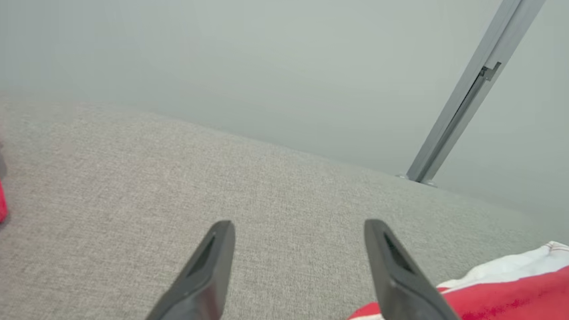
shallower of the surface at [292, 20] and the surface at [453, 179]: the surface at [292, 20]
shallower of the surface at [162, 312] and the surface at [469, 129]: the surface at [162, 312]
shallower of the surface at [479, 123] and the surface at [232, 187]: the surface at [232, 187]
range to the surface at [52, 129]: 28.9 centimetres
the surface at [469, 129] → the surface at [52, 129] length: 67.6 centimetres
real distance the surface at [292, 20] to the surface at [232, 187]: 39.7 centimetres
